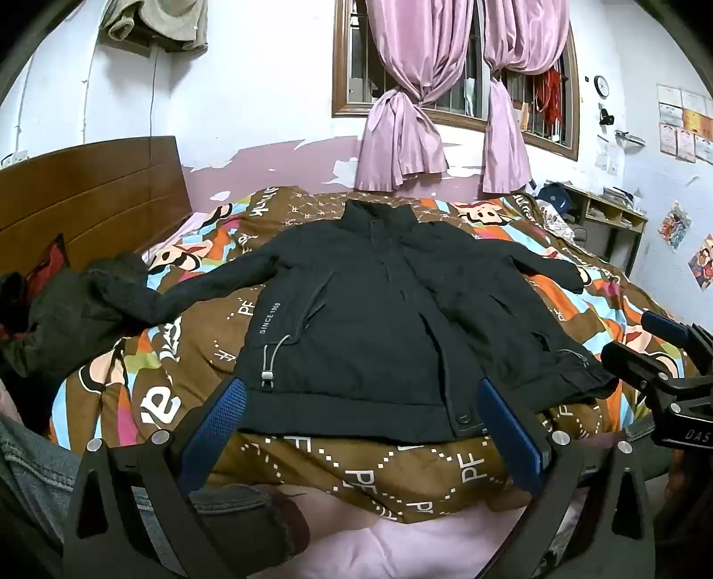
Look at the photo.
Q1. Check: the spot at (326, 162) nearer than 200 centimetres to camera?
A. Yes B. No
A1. A. Yes

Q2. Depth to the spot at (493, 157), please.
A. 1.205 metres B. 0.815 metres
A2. A. 1.205 metres

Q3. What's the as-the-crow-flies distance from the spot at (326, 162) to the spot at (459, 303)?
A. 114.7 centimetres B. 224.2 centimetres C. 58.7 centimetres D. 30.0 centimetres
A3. A. 114.7 centimetres

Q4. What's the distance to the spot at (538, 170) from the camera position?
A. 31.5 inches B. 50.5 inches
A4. B. 50.5 inches

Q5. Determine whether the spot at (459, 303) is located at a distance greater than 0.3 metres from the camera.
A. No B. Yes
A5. B. Yes

